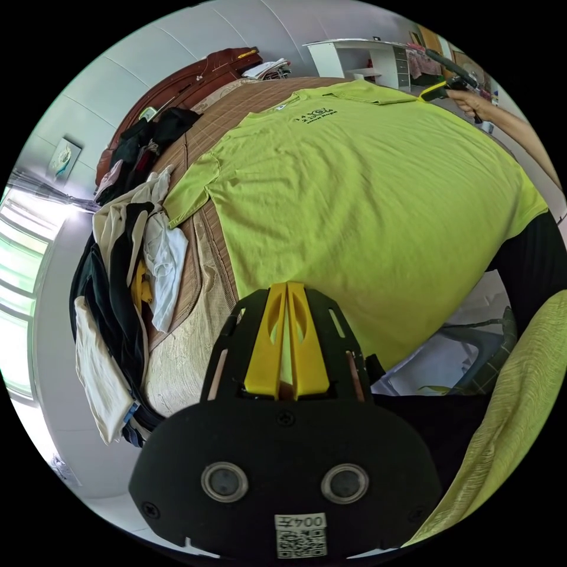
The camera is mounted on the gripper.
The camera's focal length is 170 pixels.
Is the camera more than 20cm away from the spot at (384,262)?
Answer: no
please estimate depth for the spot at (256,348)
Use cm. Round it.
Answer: 8cm
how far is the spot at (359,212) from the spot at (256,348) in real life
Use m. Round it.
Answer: 0.18m
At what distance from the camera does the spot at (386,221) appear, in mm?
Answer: 147mm
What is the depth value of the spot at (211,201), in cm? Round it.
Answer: 30cm
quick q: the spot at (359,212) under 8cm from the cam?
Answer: no
